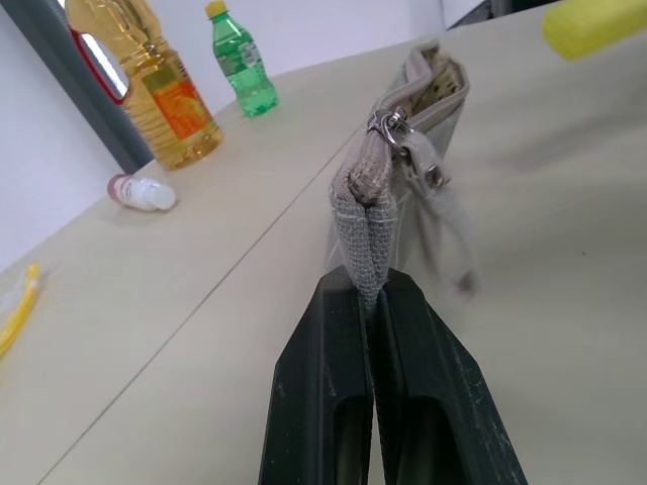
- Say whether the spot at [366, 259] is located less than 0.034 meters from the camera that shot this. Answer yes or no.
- No
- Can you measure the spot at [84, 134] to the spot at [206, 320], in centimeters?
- 72.2 centimeters
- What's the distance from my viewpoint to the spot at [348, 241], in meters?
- 0.077 meters
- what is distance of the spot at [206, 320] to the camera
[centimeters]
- 24.7 centimeters
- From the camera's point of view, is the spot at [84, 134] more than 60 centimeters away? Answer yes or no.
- Yes
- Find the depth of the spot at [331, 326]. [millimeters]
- 68 millimeters
